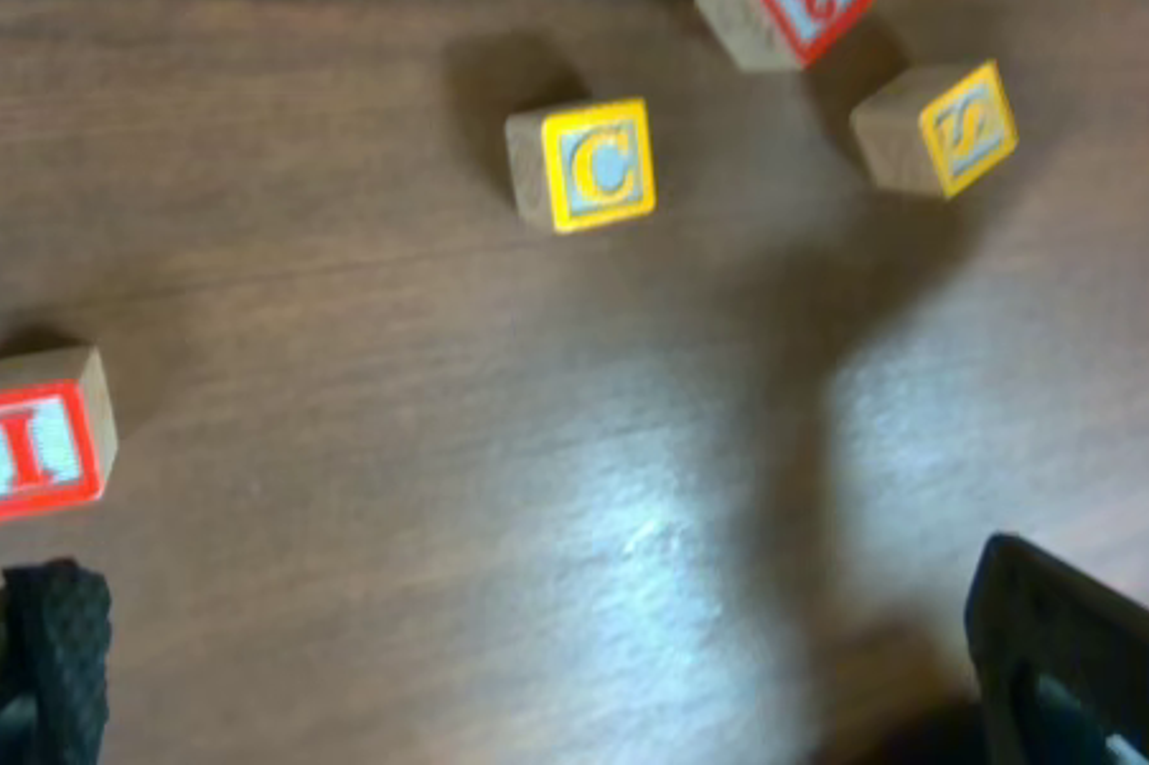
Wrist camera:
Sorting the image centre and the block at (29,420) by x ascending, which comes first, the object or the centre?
the object
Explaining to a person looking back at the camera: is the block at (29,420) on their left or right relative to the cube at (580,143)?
right
